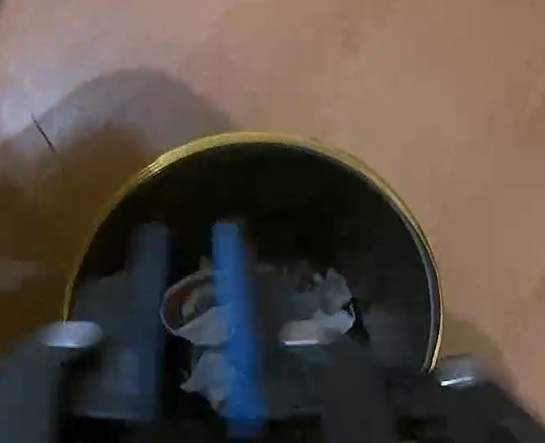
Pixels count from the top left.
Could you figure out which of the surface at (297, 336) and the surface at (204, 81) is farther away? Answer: The surface at (204, 81)
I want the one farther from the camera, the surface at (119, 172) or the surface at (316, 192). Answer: The surface at (119, 172)
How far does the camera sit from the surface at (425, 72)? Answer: 594 millimetres
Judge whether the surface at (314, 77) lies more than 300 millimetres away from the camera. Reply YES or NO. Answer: YES
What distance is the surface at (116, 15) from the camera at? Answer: 637 millimetres
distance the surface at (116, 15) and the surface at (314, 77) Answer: 296 millimetres
